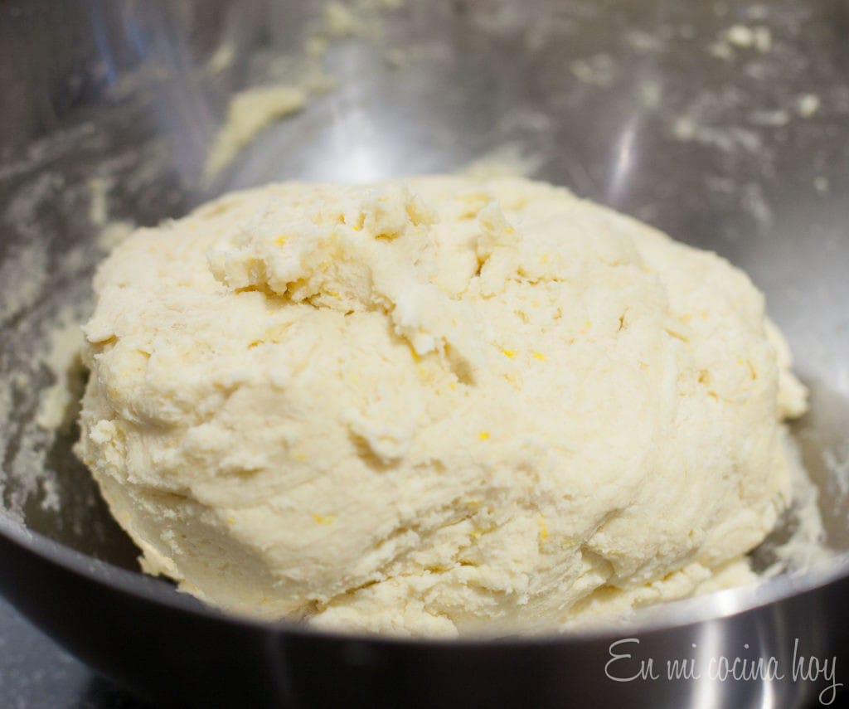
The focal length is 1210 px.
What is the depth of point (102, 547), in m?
0.32
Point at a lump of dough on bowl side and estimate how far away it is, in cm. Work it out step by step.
Position in the image: (434, 405)
Opposite edges: (89, 386), (802, 411)
Size in the image = sqrt((802 - 89)^2 + (411 - 386)^2) = 713 px
True size ≈ 16.5 cm
Distance from the camera = focal length * true size / size in the image = 1210 * 16.5 / 713 = 28.0 cm
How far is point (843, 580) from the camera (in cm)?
23.9
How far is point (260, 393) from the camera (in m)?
0.26
